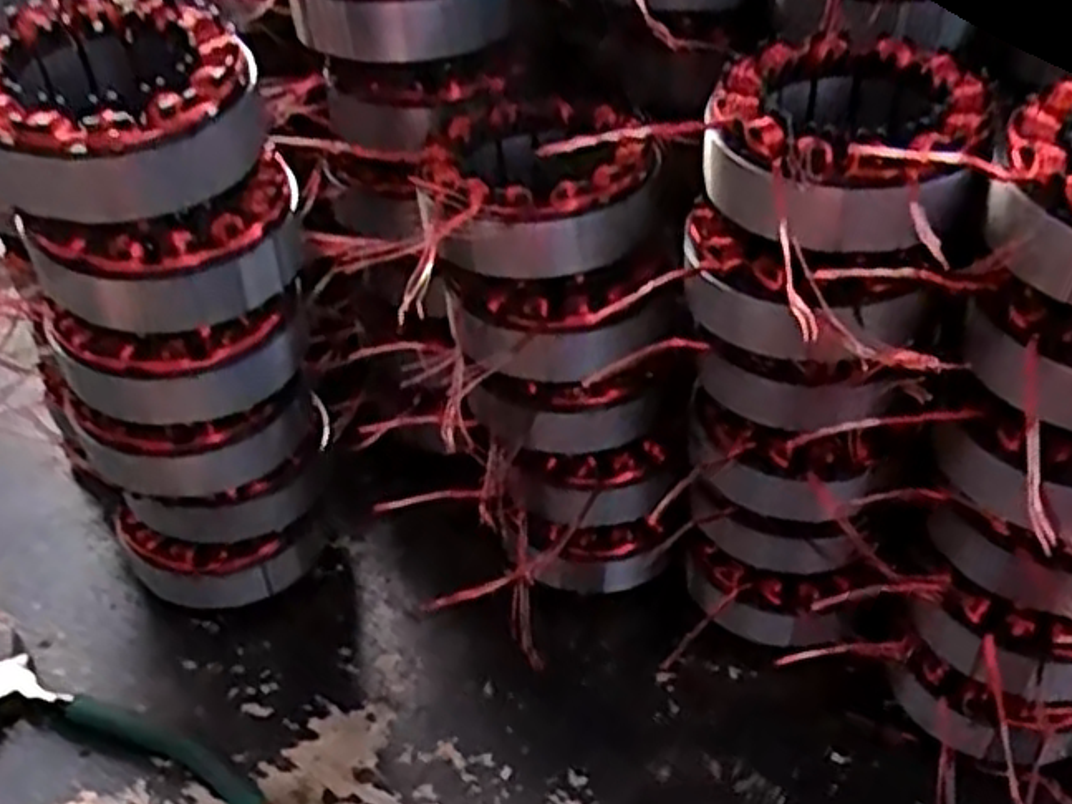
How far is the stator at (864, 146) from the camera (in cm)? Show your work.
Edges: (703, 139), (988, 139)
True span ≈ 8.8 cm
Span in pixels = 988 - 703 = 285 px
Focal length ≈ 1040 px
Distance = focal length * true span / span in pixels = 1040 * 8.8 / 285 = 32.1 cm
